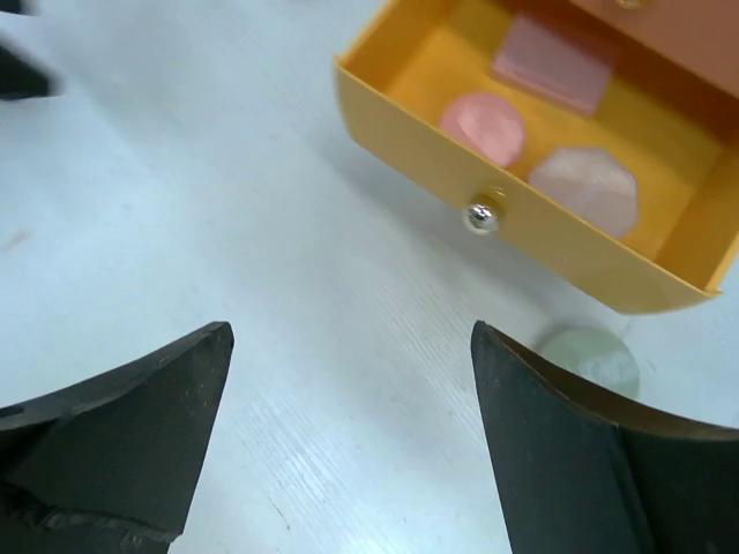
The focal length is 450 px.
- How far off is the pink palette at (555, 62) from the hand's fingertips?
(A) 25.5 cm (B) 18.1 cm (C) 12.8 cm (D) 36.1 cm
- A
- How far off is the round pink compact at (480, 120) from the hand's fingertips?
(A) 19.4 cm (B) 12.9 cm (C) 8.6 cm
- A
